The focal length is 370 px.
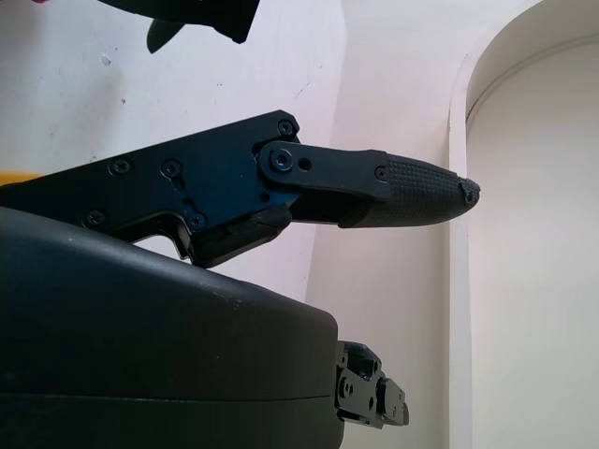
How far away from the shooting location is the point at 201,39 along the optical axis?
0.334 metres

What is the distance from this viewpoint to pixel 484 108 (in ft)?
2.965

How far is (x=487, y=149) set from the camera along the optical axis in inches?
33.55

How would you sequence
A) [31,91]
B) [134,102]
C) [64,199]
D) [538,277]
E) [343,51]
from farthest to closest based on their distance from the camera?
1. [343,51]
2. [538,277]
3. [134,102]
4. [31,91]
5. [64,199]

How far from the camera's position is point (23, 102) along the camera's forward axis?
0.192m

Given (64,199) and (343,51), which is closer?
(64,199)

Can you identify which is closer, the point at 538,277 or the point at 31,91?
the point at 31,91

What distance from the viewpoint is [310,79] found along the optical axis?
63.4 centimetres

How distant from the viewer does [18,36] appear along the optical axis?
0.616 feet

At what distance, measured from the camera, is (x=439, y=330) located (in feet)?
2.244

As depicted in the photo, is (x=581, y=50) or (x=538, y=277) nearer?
(x=538, y=277)

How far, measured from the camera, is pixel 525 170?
800 mm

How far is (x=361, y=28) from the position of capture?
3.074 ft

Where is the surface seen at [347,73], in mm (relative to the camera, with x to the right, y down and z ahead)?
(97, -368, 887)

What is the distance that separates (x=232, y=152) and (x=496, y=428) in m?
0.725

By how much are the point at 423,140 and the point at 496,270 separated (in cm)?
32.3

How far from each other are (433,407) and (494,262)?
0.999 ft

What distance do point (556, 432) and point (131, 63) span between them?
774 millimetres

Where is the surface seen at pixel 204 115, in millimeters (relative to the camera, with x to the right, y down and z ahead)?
(-98, -105, 349)

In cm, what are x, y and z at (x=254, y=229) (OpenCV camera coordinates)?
(-1.3, 0.1, 8.7)

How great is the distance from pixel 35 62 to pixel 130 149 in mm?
79

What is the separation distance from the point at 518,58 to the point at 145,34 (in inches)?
37.40

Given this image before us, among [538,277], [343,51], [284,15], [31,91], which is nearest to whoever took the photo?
[31,91]
